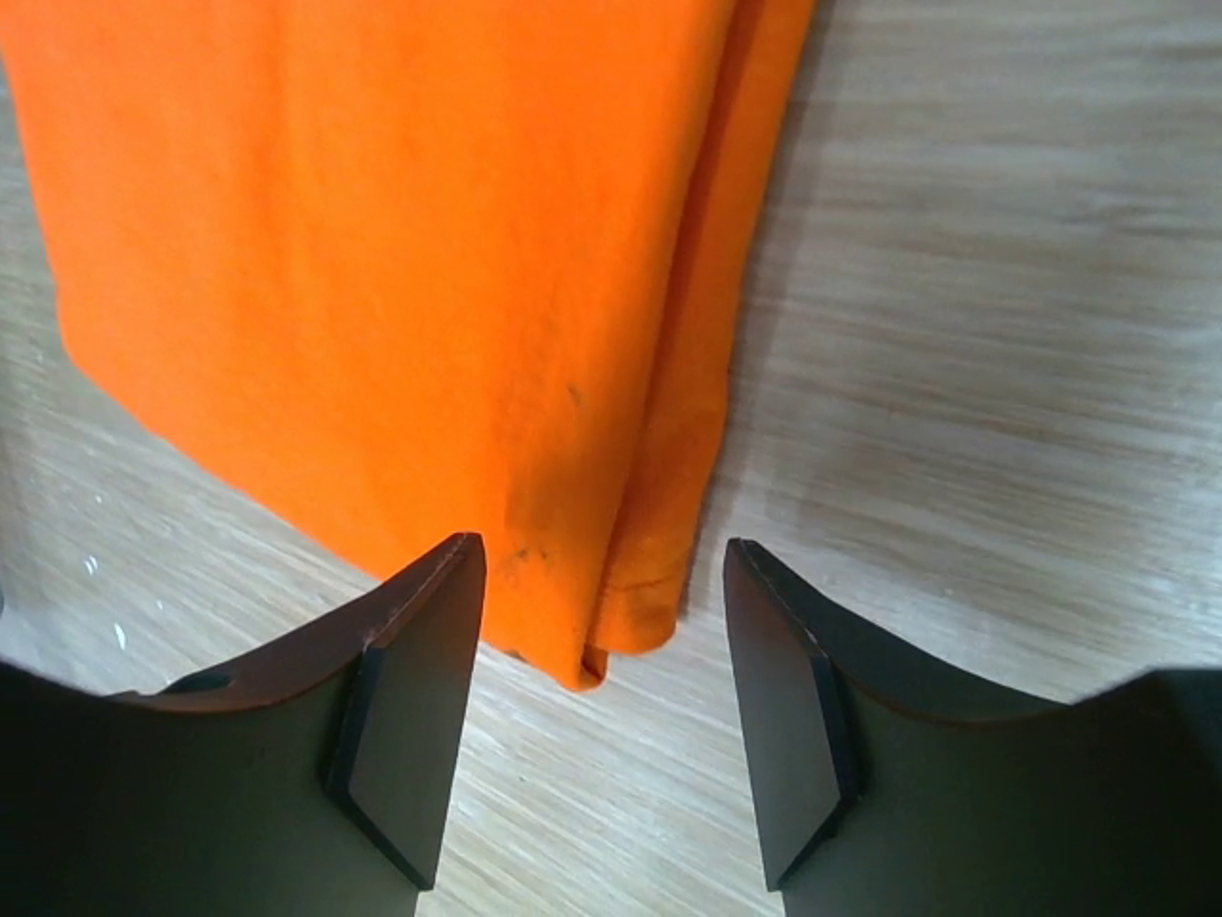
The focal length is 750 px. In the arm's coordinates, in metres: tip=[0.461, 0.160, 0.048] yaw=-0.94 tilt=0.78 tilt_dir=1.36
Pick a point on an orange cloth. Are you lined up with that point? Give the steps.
Orange cloth: pixel (405, 256)
Where the gripper would land if lowered vertically: (627, 530)
Offset right in the image ≈ -0.060 m
Offset up in the image ≈ 0.054 m
Image right, in the arm's axes = (cos(yaw), sin(yaw)) = (cos(-0.94), sin(-0.94)) = (0.590, -0.808)
Image up, in the arm's axes = (-sin(yaw), cos(yaw)) = (0.808, 0.590)
Move = offset right × image right + offset up × image up = -0.060 × (0.590, -0.808) + 0.054 × (0.808, 0.590) = (0.008, 0.080) m
Goal = tip + move = (0.461, 0.160) + (0.008, 0.080) = (0.469, 0.240) m
Length of the move = √(0.008² + 0.080²) = 0.080 m
Lined up (within 0.02 m)? 0.080 ≥ 0.02, so no
